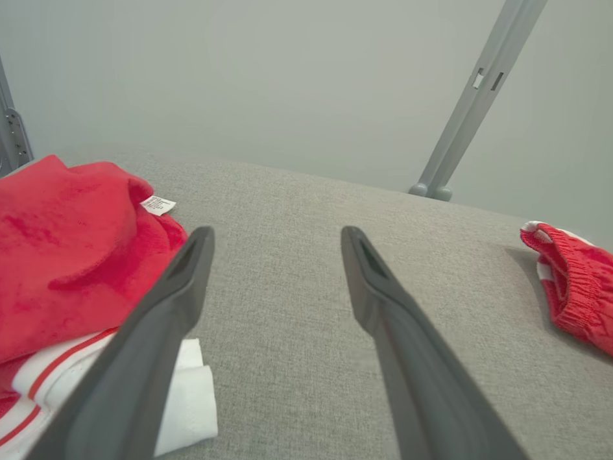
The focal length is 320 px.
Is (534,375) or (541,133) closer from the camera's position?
(534,375)

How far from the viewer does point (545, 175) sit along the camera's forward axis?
0.770 meters

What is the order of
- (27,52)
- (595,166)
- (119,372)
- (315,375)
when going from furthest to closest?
(595,166) > (27,52) > (315,375) > (119,372)

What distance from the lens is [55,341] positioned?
13.7 centimetres

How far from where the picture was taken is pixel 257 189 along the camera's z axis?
1.193ft

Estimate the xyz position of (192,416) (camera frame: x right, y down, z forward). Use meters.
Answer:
(-0.055, 0.090, 0.148)

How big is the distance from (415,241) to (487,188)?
1.863 ft

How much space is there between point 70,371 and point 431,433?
158mm

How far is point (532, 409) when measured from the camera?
8.82 inches

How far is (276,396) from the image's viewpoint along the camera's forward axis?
0.190 metres

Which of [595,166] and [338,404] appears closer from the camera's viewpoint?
[338,404]

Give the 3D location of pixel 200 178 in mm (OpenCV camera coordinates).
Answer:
(-125, -62, 359)

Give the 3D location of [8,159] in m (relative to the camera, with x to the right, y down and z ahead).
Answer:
(-0.743, -0.176, 0.683)

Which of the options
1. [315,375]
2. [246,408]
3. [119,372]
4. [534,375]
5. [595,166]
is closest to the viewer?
[119,372]

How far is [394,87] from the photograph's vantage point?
64.2 cm

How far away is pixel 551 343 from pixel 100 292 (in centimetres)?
33.4

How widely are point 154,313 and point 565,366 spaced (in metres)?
0.309

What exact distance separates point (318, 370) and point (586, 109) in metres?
0.803

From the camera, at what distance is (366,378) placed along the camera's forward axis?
0.696 feet

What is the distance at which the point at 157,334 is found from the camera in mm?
66

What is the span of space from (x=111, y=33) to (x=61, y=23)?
104mm

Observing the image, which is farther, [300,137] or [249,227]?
[300,137]

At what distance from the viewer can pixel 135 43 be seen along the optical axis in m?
0.574
